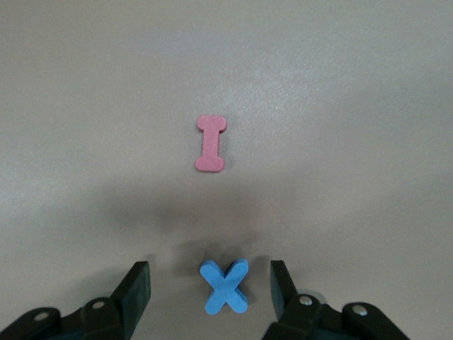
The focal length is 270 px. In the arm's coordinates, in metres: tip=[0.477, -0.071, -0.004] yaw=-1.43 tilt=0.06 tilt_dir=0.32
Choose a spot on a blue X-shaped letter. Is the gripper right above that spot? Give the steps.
Blue X-shaped letter: pixel (227, 293)
Spot straight below the gripper: (209, 270)
Error right in the image ≈ 0.010 m
Error up in the image ≈ -0.014 m
Image right, in the arm's axes = (cos(yaw), sin(yaw)) = (cos(-1.43), sin(-1.43)) = (0.140, -0.990)
Image up, in the arm's axes = (-sin(yaw), cos(yaw)) = (0.990, 0.140)
Move = error right × image right + error up × image up = 0.010 × (0.140, -0.990) + (-0.014) × (0.990, 0.140) = (-0.012, -0.012) m
Goal = tip + move = (0.477, -0.071) + (-0.012, -0.012) = (0.465, -0.083) m
Length of the move = √((-0.012)² + (-0.012)²) = 0.017 m
Lined up (within 0.02 m)? 0.017 < 0.02, so yes
